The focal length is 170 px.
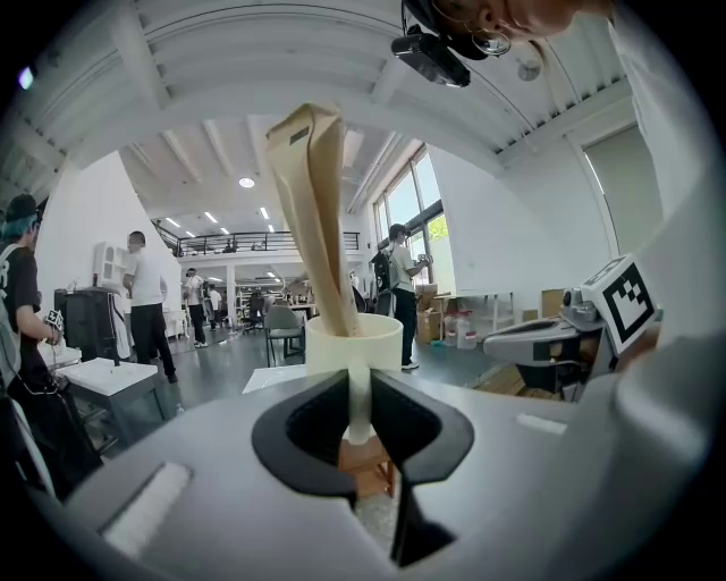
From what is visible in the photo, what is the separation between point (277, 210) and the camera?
693.5 cm

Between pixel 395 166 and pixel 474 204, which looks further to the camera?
pixel 395 166

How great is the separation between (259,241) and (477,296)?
291.28 inches

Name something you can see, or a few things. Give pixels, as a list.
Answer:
- cream cup (354, 339)
- tall tan toiletry tube (313, 216)

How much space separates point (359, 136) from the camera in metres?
3.903

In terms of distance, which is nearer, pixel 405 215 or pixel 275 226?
pixel 405 215

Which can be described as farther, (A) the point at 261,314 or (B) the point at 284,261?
(B) the point at 284,261

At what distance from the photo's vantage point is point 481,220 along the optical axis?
2260mm

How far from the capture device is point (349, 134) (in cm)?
378.9

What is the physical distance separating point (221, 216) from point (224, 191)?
1.342 m

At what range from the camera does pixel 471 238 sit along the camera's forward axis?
8.172 feet

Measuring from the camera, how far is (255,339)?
11.629 ft

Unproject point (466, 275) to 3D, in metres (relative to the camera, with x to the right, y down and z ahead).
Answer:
(1.862, -0.201, 2.628)

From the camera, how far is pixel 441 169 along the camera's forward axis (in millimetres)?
2858

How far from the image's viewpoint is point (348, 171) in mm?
5650

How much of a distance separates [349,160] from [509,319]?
5959mm

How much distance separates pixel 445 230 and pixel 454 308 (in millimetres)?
1799

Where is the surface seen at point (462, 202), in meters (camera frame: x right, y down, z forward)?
(1.843, -1.488, 2.563)
